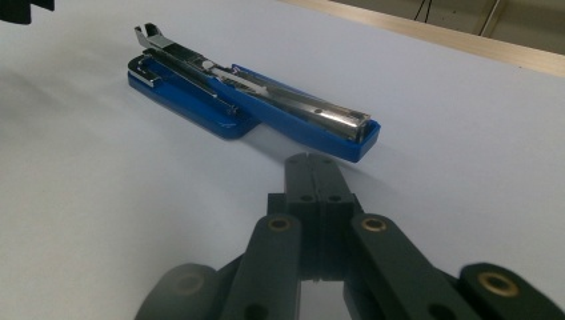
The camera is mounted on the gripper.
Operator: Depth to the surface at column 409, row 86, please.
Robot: 235 millimeters.
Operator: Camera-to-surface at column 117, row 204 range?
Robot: 161 millimeters.
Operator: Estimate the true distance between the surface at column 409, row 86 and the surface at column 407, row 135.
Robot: 63 millimeters.
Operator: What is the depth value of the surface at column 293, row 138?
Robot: 165 millimeters.
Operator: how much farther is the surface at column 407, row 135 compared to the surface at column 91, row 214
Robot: 37 millimeters.
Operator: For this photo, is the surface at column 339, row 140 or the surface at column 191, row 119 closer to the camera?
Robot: The surface at column 339, row 140.
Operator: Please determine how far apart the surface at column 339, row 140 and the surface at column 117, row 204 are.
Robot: 126 millimeters.
